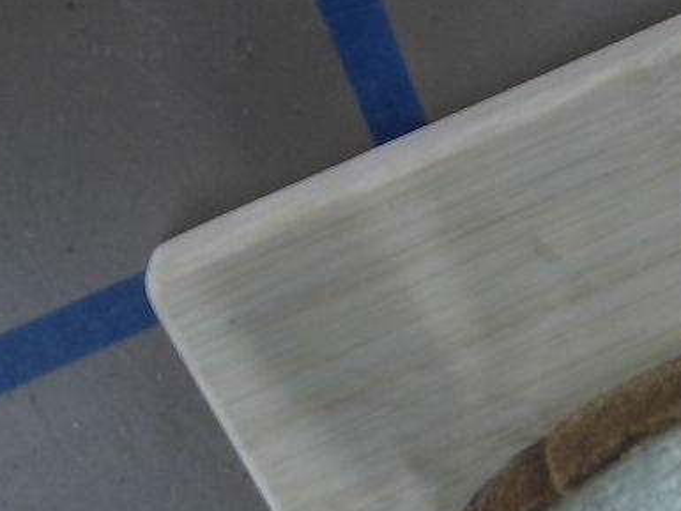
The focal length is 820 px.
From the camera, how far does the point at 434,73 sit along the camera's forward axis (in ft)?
0.462

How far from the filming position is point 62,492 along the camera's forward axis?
158 mm

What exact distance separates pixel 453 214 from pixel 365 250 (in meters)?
0.016

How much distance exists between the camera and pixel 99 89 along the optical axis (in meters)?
0.137

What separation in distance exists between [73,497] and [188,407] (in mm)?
28

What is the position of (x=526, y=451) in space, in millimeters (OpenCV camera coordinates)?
(35, 37, 150)

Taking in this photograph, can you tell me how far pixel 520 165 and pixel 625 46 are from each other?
29 mm

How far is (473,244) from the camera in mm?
138

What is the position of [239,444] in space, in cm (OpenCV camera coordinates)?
(-1.7, 3.3, 14.4)

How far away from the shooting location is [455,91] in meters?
0.142

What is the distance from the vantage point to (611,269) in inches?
5.56

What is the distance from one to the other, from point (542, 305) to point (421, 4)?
0.181ft

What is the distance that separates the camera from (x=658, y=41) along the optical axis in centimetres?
13.4

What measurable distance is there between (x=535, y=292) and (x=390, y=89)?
0.043 m

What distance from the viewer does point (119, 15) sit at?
0.134m

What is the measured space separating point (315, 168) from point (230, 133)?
15 millimetres

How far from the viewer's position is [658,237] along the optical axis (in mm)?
140

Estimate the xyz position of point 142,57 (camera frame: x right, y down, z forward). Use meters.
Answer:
(-0.031, -0.031, 0.136)
